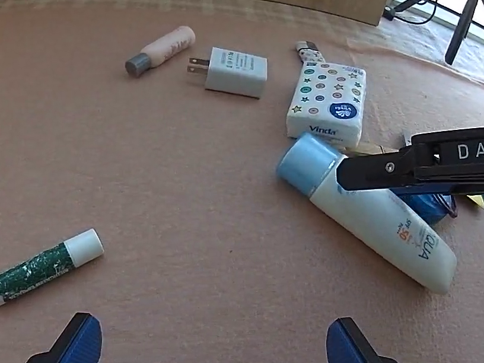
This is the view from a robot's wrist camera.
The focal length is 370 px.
Q: To slide the box located at (325, 108) away from the centre of the photo, which side of it should you push on, right or left?
A: left
Q: Laying a cloth over one half of the frame, right or left, which half leaves the bottle located at (378, 218) uncovered?
A: left
Q: Measuring sideways from the box located at (325, 108), which edge of the frame, left or right, could a ruler reach in the shortest distance?
A: right
